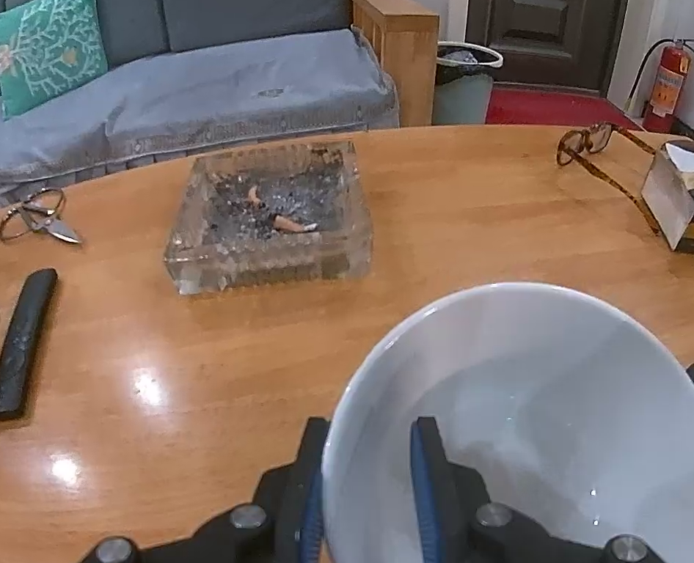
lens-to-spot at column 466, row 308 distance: 5.0 inches.
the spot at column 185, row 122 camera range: 33.9 inches.
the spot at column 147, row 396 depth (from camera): 10.5 inches.
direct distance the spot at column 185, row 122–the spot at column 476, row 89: 35.0 inches.
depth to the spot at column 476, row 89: 50.3 inches.
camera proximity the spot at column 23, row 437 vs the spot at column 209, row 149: The spot at column 23, row 437.
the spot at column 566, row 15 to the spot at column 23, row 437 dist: 90.7 inches.
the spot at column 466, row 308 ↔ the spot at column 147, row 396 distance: 8.9 inches.
